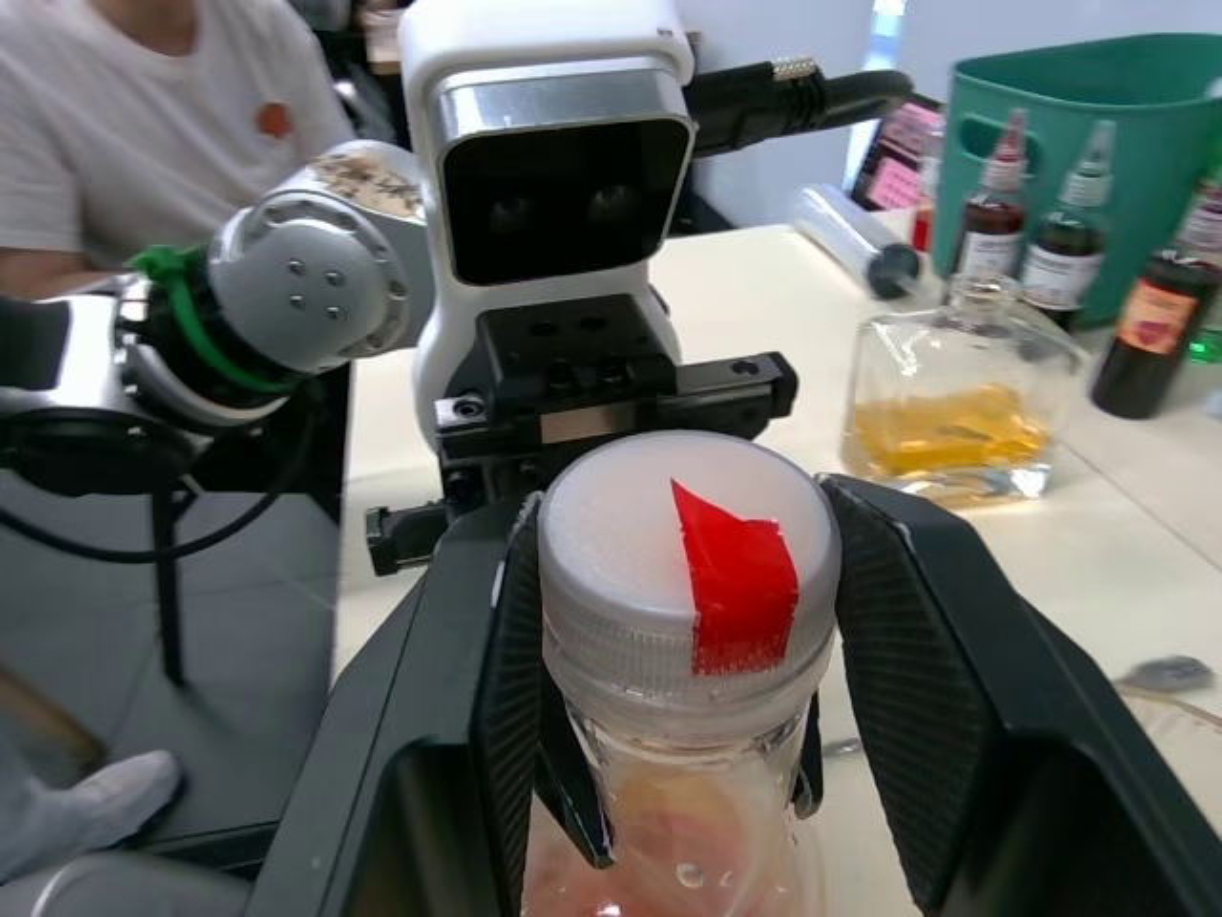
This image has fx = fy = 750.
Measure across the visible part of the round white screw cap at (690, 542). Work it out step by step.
True size: about 4.2 cm
Endpoints: (690, 432), (690, 742)
Size in the image = 742 - 432 = 310 px
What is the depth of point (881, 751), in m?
0.076
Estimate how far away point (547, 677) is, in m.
0.110
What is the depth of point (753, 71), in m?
0.145
